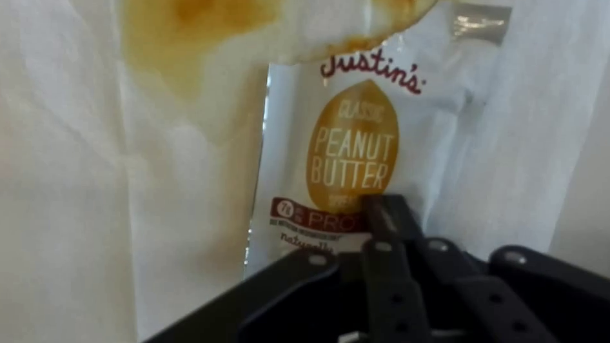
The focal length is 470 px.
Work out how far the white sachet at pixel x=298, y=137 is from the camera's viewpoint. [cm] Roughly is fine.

Close to 16 centimeters.

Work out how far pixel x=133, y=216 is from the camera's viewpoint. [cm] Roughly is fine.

Close to 18 centimeters.

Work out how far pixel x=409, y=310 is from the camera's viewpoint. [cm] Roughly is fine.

Close to 9 centimeters.

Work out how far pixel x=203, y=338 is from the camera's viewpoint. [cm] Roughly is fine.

Close to 9 centimeters.

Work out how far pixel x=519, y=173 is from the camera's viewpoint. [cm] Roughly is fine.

Close to 18 centimeters.

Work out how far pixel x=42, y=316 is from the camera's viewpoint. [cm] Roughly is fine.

Close to 20 centimeters.

